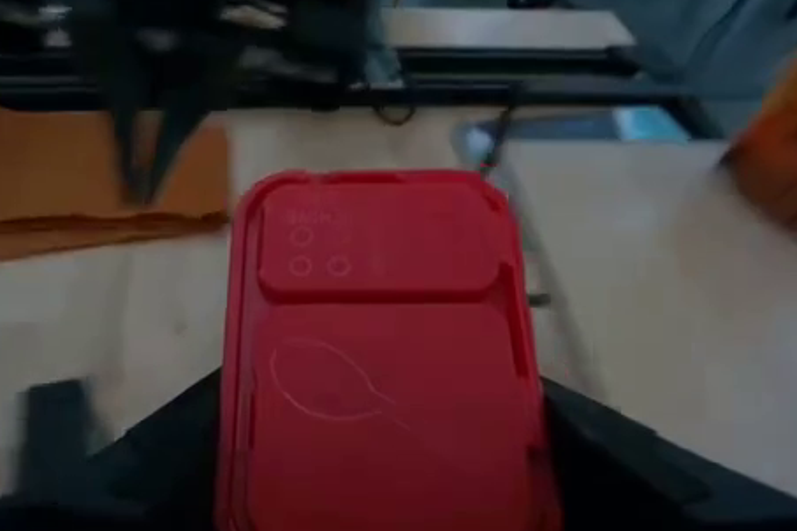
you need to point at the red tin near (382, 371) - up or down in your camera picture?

up

